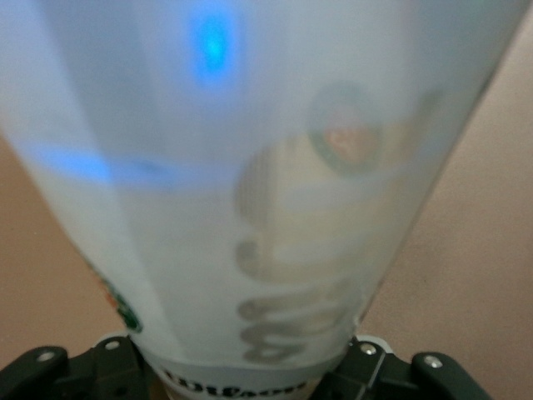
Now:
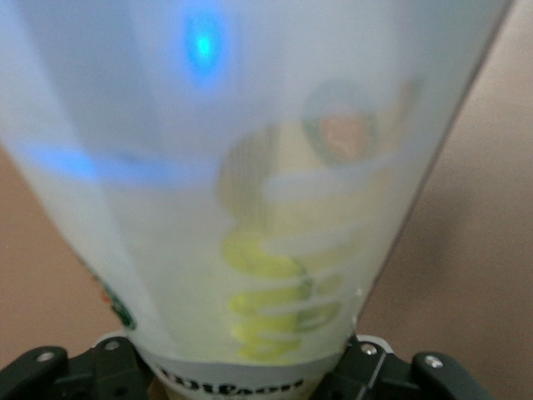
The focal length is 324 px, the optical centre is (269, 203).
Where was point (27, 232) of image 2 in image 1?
[54, 220]
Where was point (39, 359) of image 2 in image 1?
on the gripper
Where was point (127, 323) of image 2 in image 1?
on the gripper
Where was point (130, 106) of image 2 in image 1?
[254, 115]
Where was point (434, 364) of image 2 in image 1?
on the gripper
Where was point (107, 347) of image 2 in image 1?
on the gripper
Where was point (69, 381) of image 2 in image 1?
on the gripper
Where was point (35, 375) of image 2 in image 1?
on the gripper
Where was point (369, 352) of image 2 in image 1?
on the gripper
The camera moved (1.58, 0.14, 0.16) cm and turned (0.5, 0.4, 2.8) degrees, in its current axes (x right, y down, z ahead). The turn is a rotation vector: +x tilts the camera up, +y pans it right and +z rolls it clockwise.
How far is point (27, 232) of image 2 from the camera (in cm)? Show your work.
Match in image 1: (54, 220)
Lens distortion: small
Corrected for the turn = (54, 220) rotated by (-0.5, -0.4, -2.8) degrees = (52, 234)
Disparity in x = 52 - 27 = 25 px
Pixels from centre = 52 - 269 = -217 px
Depth = (focal length * move right - pixels from centre * move ahead) / disparity = (324 * 1.58 - (-217) * 0.16) / 25 = (511.92 - (-34.72)) / 25 = 546.64 / 25 = 21.9 cm
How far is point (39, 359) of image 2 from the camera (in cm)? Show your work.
Match in image 1: it moves with the camera, so can't triangulate
Depth ≈ 10.2 cm
